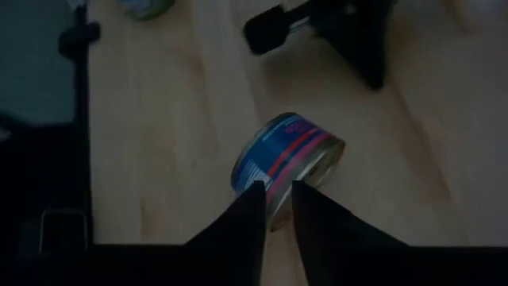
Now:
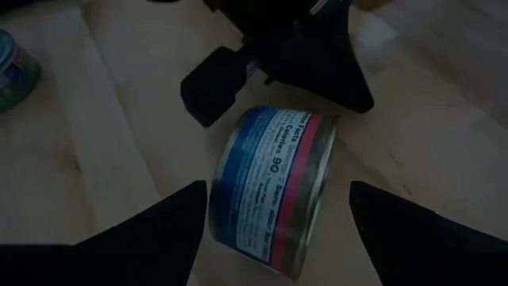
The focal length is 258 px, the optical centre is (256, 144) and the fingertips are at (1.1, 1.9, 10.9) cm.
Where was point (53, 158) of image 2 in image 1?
[185, 60]
